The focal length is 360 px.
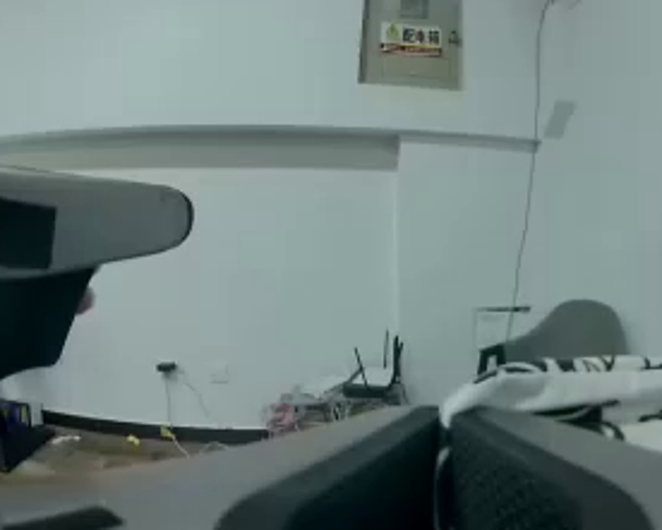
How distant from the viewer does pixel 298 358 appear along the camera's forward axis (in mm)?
1754

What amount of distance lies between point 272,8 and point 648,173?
1.71 meters

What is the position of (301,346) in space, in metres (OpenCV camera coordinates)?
(-0.146, 0.383, 1.748)

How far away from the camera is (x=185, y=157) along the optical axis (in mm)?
1692

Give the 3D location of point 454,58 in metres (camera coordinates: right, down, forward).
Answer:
(0.533, -0.959, 1.442)

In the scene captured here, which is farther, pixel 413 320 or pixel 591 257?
pixel 413 320

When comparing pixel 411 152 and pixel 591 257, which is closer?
pixel 591 257

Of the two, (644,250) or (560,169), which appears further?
(560,169)

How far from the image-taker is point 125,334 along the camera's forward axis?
1.80 m

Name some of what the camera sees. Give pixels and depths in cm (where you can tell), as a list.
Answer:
- cushion [624,389]
- chair [574,329]: 113.7 cm

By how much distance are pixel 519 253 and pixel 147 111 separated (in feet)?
6.03

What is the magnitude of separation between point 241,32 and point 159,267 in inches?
44.70

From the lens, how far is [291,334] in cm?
174.4

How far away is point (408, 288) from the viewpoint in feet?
5.25

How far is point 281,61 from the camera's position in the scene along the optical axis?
147.4cm

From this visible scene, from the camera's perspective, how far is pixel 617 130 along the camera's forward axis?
1.01 meters

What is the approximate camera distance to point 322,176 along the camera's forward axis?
1.66 m

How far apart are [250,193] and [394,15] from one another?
106.6cm
